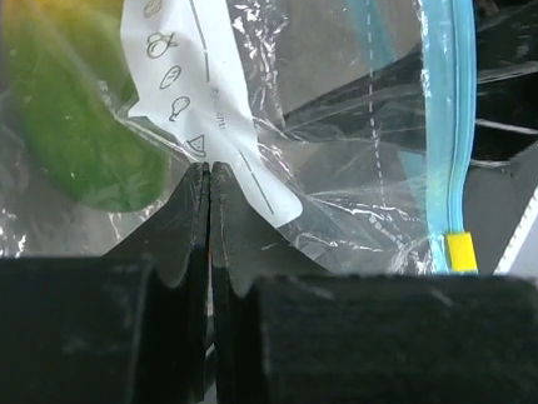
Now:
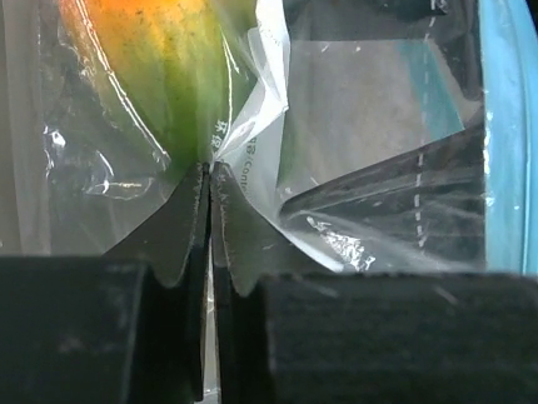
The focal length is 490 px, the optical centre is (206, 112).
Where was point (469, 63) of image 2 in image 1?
moved
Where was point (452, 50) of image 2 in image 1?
moved
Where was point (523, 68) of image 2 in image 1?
moved
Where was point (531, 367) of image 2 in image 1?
on the gripper
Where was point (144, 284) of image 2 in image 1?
on the gripper
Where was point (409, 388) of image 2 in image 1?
on the gripper
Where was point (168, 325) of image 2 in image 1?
on the gripper
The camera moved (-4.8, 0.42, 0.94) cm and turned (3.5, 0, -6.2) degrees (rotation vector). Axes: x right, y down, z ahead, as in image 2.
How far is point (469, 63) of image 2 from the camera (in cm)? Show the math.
In image 1: it moved, so can't triangulate
Depth ≈ 12.2 cm
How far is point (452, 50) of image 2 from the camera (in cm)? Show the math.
In image 1: it moved, so can't triangulate
Depth ≈ 12.8 cm
